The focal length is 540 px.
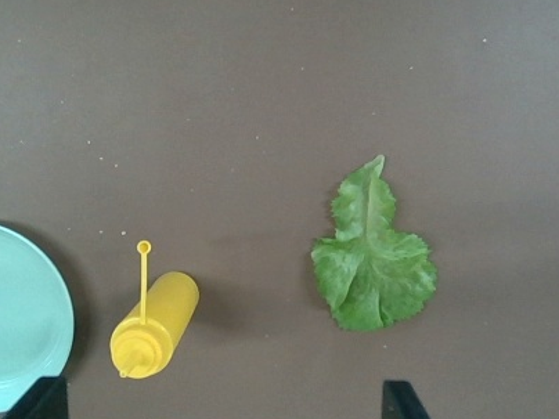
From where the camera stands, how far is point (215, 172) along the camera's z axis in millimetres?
524

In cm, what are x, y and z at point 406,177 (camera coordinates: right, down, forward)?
(12.3, -3.1, 52.4)

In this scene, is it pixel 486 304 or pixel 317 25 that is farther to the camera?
pixel 486 304

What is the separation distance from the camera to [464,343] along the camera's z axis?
0.547m

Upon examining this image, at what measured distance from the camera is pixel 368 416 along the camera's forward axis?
55.9cm

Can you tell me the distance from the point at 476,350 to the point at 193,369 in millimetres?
289

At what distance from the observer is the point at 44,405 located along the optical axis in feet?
0.442

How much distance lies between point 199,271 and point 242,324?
6.9 cm

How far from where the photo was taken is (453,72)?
0.510m

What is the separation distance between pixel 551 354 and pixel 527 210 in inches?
5.92

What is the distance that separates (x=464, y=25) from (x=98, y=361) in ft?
1.617

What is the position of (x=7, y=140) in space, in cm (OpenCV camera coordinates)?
(-26.9, -6.9, 51.9)

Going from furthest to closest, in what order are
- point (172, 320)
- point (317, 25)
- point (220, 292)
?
1. point (220, 292)
2. point (317, 25)
3. point (172, 320)

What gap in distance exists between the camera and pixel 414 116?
0.516 meters

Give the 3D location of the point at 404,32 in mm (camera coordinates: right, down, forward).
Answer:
(118, -168, 505)

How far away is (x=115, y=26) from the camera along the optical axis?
50.4cm

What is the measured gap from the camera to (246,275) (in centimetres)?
53.9

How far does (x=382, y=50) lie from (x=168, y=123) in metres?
0.217

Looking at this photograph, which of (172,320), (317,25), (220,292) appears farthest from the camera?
(220,292)

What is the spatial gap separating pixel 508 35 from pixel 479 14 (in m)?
0.034

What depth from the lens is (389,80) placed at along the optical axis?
511mm

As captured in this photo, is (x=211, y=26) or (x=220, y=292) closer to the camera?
(x=211, y=26)

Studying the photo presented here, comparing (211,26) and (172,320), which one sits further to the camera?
(211,26)
